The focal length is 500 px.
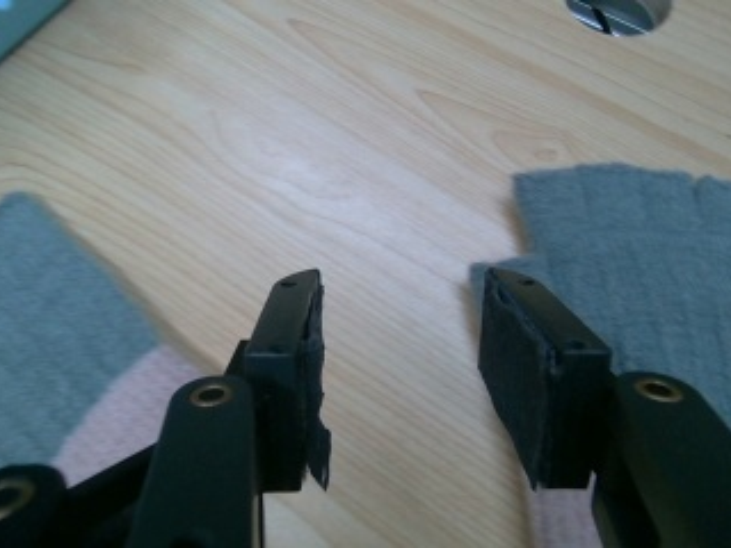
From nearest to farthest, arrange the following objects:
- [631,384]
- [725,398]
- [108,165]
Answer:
[631,384] < [725,398] < [108,165]

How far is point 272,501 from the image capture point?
16.7cm

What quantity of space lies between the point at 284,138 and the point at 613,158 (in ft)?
0.459

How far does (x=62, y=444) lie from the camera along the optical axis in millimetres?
175

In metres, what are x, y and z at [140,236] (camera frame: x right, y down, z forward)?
(-0.093, -0.016, 0.203)

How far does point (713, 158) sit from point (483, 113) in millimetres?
96

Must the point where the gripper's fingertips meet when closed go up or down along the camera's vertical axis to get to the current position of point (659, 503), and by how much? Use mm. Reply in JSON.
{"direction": "down", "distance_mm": 19}

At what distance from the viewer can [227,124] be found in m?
0.221

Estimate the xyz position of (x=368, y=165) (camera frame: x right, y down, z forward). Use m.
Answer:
(0.001, -0.046, 0.211)

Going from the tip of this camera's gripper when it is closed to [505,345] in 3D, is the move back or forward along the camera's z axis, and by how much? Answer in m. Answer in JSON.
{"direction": "back", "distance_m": 0.022}

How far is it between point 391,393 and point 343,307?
0.121 feet

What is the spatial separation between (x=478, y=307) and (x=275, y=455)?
0.418 feet

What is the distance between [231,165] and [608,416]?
183 millimetres

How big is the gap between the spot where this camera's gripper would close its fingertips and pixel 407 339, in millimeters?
75

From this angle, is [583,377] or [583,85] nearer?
[583,377]

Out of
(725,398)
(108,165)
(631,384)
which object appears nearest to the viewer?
(631,384)

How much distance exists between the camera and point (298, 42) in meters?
0.236

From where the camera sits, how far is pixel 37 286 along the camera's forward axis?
192 mm

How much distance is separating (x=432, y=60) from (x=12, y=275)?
20.0 centimetres

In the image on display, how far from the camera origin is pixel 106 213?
0.207 m

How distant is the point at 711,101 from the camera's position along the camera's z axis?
0.215 m

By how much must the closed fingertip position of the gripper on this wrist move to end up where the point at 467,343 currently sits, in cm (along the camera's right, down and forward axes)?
(3.0, 1.9, 7.1)

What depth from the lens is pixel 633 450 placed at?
62 mm

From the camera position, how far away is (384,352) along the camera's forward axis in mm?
183

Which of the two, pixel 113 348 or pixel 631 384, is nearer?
pixel 631 384

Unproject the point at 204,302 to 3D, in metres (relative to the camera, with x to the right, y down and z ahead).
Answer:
(-0.063, 0.011, 0.192)

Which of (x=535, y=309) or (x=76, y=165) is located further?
(x=76, y=165)
